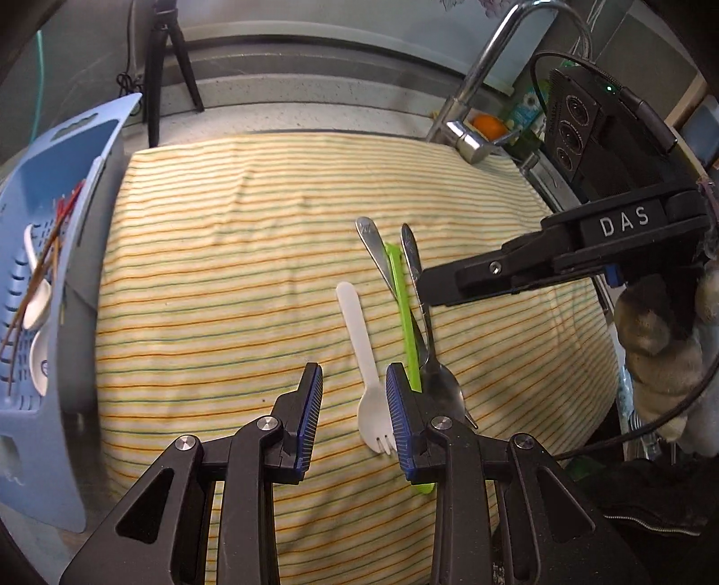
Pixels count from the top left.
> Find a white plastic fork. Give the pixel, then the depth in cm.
(366, 365), 16.3cm
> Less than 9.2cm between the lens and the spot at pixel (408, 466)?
yes
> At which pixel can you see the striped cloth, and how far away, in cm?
(252, 252), 17.9cm
